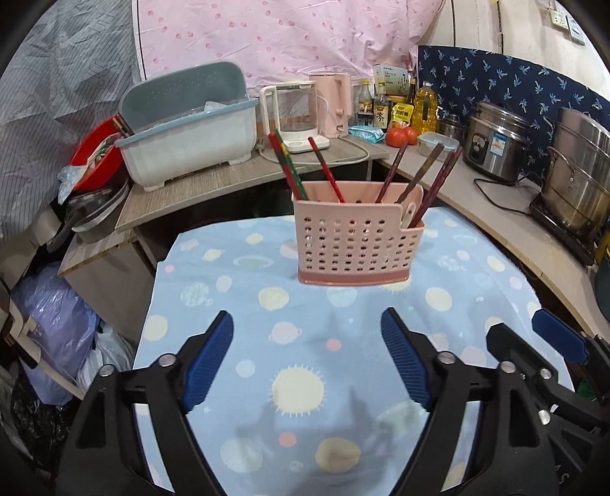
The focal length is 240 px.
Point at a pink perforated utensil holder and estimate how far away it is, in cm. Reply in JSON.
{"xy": [358, 238], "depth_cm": 30.5}
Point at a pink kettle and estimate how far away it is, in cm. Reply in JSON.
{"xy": [336, 102], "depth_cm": 68.4}
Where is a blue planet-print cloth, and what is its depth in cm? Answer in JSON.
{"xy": [305, 381], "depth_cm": 24.9}
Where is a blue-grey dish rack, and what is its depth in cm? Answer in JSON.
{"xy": [190, 126], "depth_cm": 47.1}
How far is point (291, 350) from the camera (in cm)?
28.2
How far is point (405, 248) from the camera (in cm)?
32.1
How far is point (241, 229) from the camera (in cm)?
48.4
